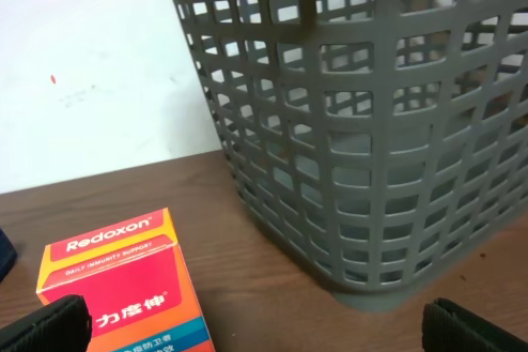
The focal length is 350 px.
> After exchanging the two side halves of this picture, would the right half contain the part of the basket at (386, 159)?
No.
> If this photo were cut into a left photo and a right photo, which one, left or right, would the orange box at (118, 265) mostly fit into?
Left.
